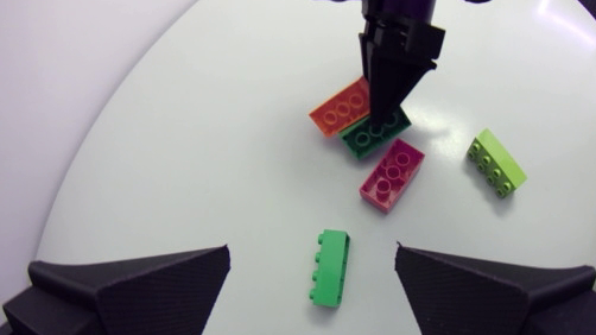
camera-to-green brick at (x=331, y=266) distance: 21.0 cm
width across the green brick at (x=331, y=266): 2.4 cm
depth at the lime-green brick at (x=498, y=164): 20.1 cm
